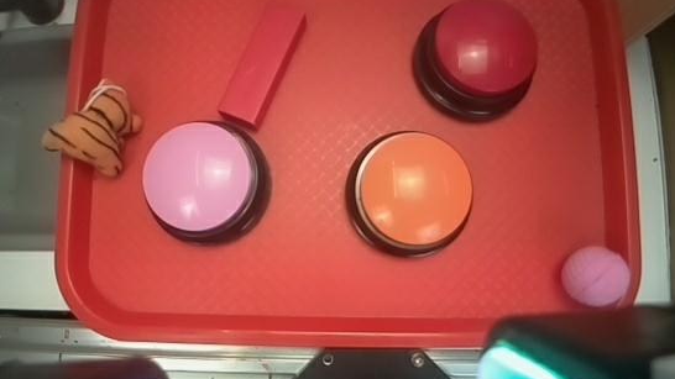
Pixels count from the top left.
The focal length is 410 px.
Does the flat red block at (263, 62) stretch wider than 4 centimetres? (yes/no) no
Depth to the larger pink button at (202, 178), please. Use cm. 25.2 centimetres, roughly.
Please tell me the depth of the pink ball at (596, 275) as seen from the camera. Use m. 0.262 metres, roughly.
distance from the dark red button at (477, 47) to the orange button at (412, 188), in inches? 4.0 inches
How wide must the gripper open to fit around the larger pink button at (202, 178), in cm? 7.0 centimetres or so.
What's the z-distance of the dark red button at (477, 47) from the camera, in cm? Somewhere near 25.7 centimetres.
